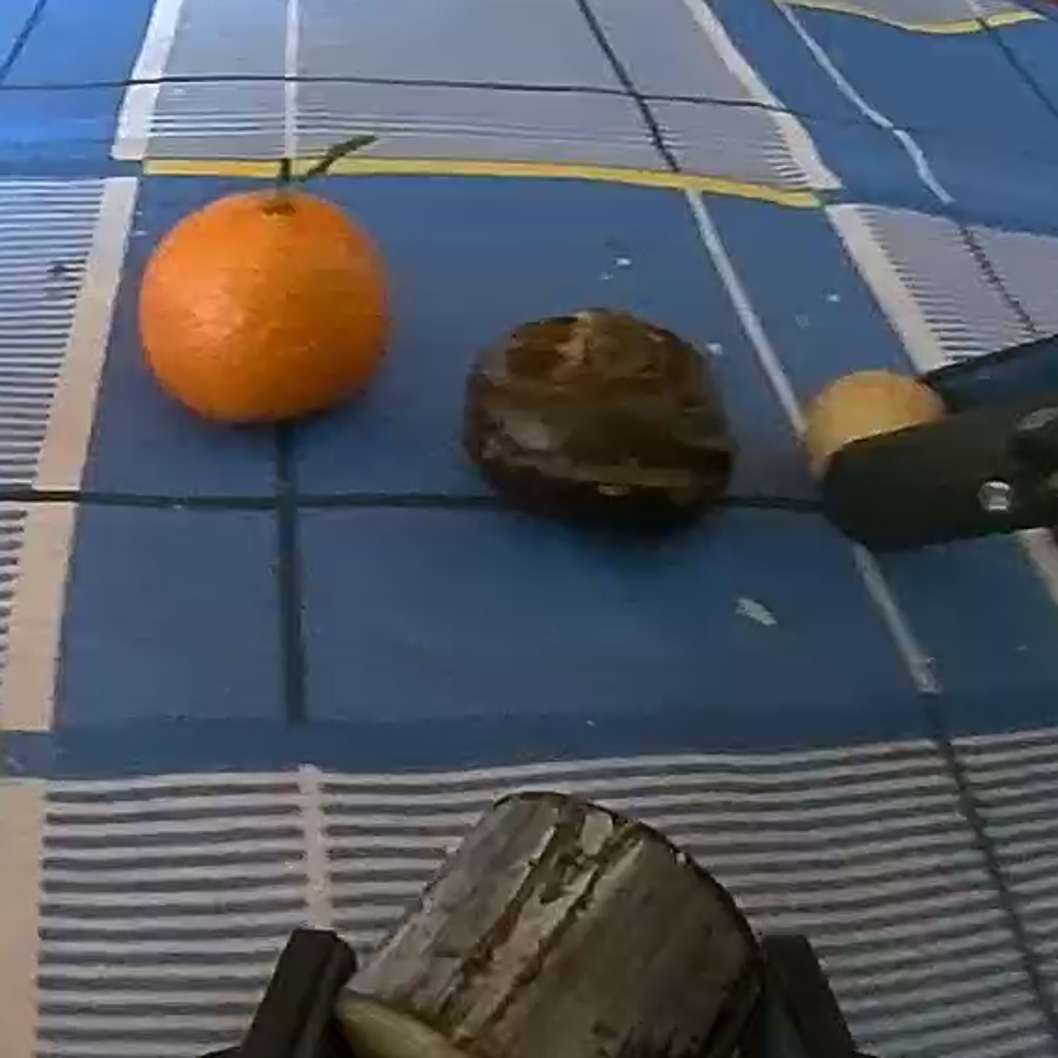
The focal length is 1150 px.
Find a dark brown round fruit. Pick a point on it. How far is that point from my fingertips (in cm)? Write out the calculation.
Where the fingertips would meet: pixel (542, 958), depth ≈ 13.1 cm
Dark brown round fruit: pixel (602, 421), depth ≈ 17.0 cm
Forward = object depth - fingertip depth = 17.0 - 13.1 = 3.9 cm
Right of the fingertips ≈ 0.9 cm
Down from the fingertips ≈ -7.1 cm
Total distance = √(forward² + right² + down²) = √(3.9² + 0.9² + (-7.1)²) = 8.2 cm
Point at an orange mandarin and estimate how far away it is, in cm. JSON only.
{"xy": [267, 306], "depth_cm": 16.8}
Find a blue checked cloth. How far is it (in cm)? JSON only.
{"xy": [108, 595], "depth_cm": 15.9}
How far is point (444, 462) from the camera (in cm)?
18.8
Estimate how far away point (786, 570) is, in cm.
18.5
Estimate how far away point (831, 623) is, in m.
0.180
